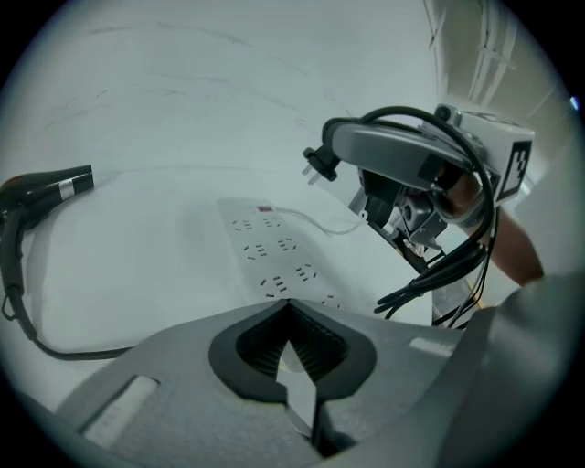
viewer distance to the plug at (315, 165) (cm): 10
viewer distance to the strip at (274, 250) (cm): 16
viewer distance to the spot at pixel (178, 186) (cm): 21
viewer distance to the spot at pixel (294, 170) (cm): 50
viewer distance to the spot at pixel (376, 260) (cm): 28
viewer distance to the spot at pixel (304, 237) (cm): 24
